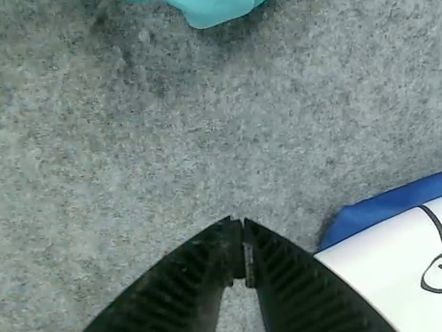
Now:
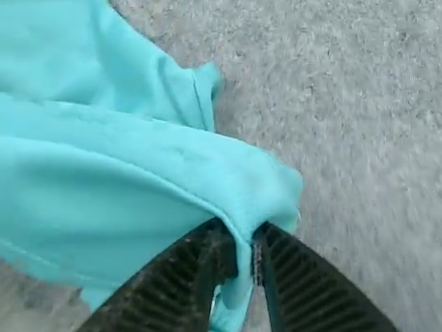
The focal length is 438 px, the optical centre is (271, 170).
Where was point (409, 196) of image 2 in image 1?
out of view
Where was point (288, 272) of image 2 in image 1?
on the gripper
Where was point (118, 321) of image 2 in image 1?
on the gripper
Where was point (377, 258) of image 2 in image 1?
out of view
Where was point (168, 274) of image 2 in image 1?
on the gripper
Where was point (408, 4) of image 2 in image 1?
out of view
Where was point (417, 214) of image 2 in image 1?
out of view
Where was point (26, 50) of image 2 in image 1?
out of view
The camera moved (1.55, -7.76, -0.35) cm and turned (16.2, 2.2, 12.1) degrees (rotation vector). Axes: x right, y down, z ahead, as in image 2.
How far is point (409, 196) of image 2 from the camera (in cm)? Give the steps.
In image 1: out of view, so can't triangulate
Estimated depth: about 27.3 cm
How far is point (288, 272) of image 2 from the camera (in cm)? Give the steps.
In image 1: it moves with the camera, so can't triangulate
Estimated depth: about 11.1 cm
